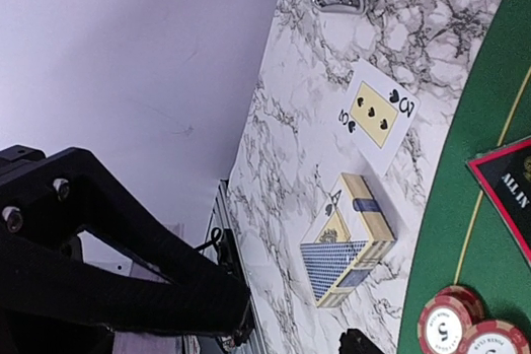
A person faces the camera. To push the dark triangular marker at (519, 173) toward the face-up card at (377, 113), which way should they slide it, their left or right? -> Right.
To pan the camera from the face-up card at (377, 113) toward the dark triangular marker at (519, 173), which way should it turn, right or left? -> Right.
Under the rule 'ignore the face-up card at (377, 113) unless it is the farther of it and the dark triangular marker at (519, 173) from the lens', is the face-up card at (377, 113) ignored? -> No.
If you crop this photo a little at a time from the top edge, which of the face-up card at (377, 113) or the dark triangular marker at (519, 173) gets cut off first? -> The face-up card.
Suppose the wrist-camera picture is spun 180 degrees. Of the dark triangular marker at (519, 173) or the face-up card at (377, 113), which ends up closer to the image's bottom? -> The face-up card.
